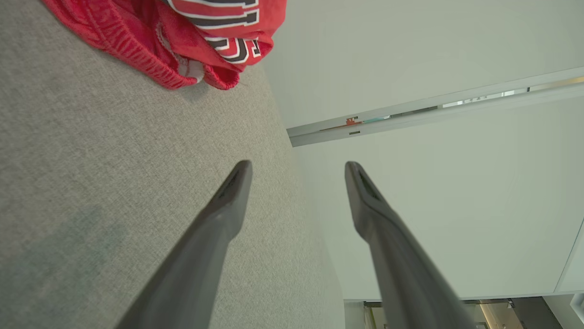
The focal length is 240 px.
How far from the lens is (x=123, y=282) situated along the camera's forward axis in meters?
0.136

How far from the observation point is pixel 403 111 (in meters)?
0.699

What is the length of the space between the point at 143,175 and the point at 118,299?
0.074 metres

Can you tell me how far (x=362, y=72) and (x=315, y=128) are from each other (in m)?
0.223

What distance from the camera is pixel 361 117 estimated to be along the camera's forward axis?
0.732 m

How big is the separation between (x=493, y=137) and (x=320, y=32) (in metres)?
0.610

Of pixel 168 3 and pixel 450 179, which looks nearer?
pixel 168 3

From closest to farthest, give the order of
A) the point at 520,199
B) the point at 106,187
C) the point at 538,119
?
1. the point at 106,187
2. the point at 538,119
3. the point at 520,199

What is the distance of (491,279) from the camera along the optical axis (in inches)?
39.65

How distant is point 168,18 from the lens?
0.137m

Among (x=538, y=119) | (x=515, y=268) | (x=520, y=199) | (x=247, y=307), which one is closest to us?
(x=247, y=307)

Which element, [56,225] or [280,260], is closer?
[56,225]

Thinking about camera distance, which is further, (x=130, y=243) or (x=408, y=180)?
(x=408, y=180)

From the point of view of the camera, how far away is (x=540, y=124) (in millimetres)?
646

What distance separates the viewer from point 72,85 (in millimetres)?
120

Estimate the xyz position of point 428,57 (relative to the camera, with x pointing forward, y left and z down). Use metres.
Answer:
(0.605, -0.364, -0.285)

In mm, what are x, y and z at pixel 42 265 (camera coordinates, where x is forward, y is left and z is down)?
(104, 118, 48)

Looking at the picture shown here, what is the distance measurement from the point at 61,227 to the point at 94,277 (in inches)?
1.29

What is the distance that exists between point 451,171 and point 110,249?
2.990 ft

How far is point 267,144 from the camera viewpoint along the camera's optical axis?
0.337 meters

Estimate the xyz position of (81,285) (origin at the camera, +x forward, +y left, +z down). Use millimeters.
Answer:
(117, 110, 63)

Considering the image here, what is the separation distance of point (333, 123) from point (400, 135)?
21.6 cm

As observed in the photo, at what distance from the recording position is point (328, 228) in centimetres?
102.0
